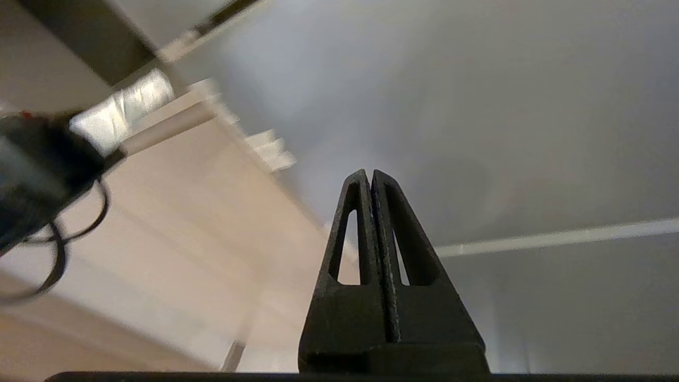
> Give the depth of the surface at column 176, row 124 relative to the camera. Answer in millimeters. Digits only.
538
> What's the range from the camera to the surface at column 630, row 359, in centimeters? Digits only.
61.3
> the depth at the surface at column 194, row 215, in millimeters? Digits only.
737
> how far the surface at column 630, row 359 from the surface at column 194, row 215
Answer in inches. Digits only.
35.0
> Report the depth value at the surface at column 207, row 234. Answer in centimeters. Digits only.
79.3
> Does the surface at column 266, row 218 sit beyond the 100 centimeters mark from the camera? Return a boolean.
False
